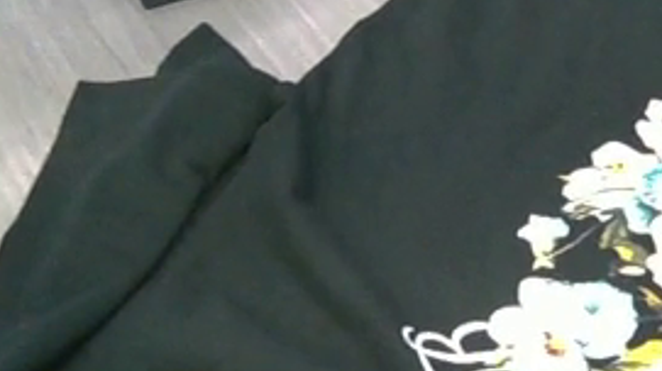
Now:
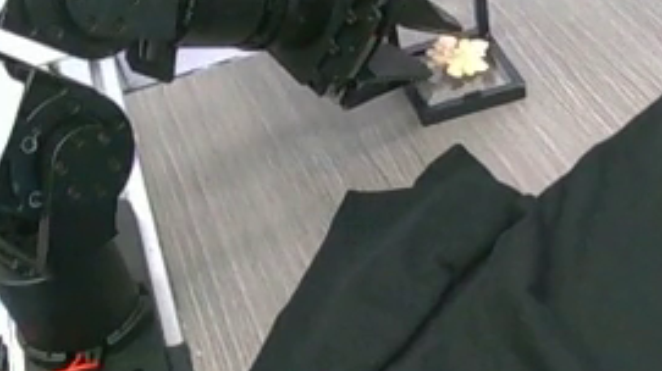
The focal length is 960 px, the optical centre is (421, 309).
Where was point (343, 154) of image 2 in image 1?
[70, 38]
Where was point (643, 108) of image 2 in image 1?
out of view
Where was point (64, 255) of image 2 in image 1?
out of view
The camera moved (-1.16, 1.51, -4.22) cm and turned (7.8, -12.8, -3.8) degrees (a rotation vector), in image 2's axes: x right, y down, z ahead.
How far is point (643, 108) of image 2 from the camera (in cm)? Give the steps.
Same point in image 1: out of view, so can't triangulate
Estimated depth: about 57.2 cm
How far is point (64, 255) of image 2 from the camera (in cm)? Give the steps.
Same point in image 1: out of view, so can't triangulate
Estimated depth: about 42.8 cm
